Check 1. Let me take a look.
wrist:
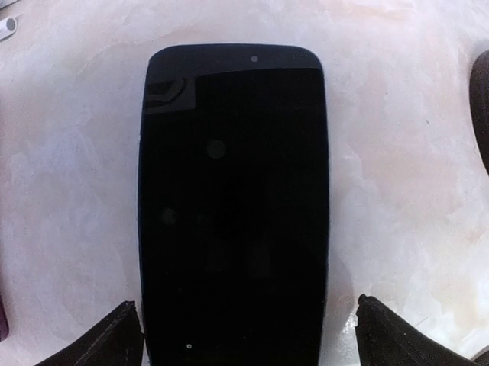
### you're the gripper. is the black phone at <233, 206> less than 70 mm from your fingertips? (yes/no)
yes

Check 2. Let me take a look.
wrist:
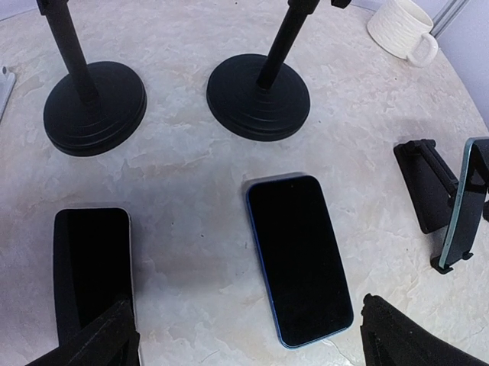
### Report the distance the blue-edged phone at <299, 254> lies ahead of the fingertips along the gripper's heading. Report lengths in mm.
roughly 109 mm

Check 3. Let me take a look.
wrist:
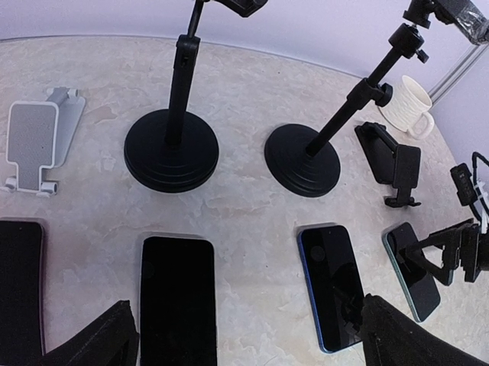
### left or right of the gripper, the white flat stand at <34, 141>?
left

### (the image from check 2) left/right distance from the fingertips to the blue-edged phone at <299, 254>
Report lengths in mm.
right 45 mm

